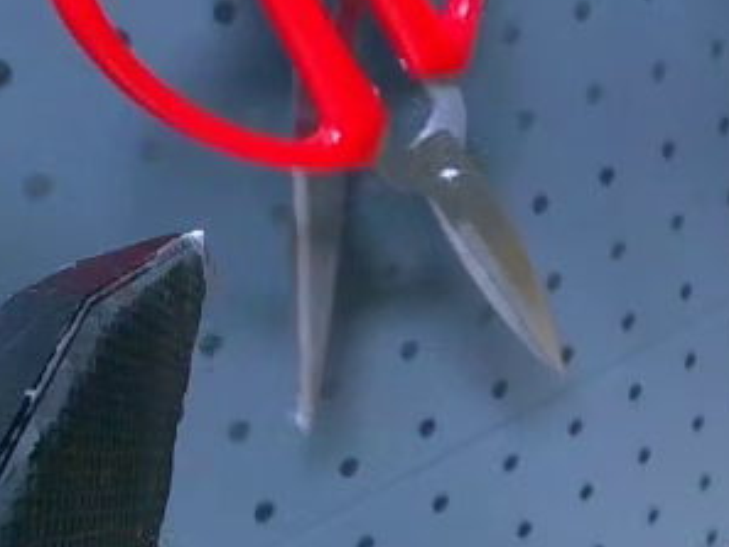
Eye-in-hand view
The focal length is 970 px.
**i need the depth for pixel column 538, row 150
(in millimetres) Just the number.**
270

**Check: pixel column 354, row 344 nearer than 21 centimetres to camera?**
Nope.

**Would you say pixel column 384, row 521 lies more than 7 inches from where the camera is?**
Yep.

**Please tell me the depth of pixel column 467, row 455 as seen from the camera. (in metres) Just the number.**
0.293

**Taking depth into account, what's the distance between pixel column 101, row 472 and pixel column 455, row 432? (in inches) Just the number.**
8.6

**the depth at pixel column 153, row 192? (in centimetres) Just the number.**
22.1

